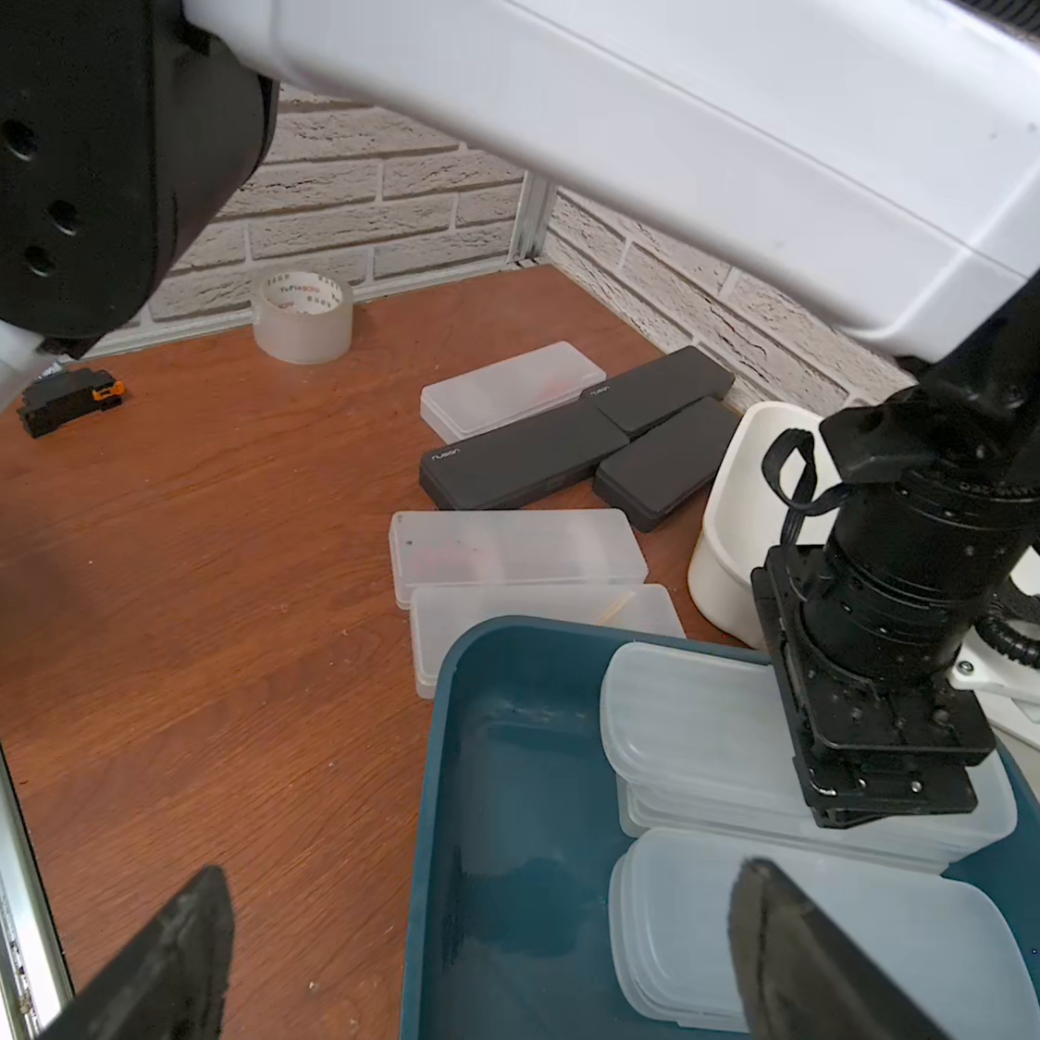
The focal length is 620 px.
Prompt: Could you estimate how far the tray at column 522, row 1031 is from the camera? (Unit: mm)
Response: 300

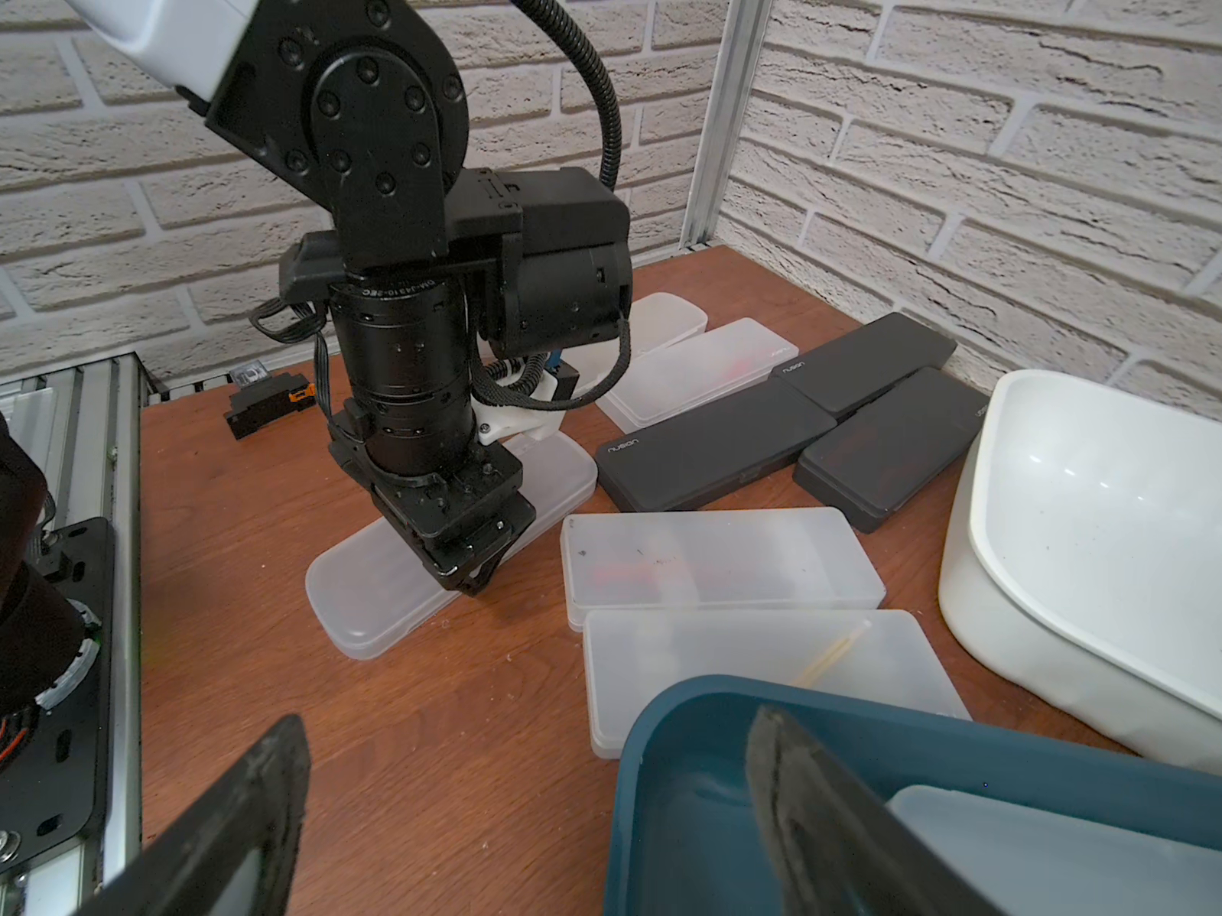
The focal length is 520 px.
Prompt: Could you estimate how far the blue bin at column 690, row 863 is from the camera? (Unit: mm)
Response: 238

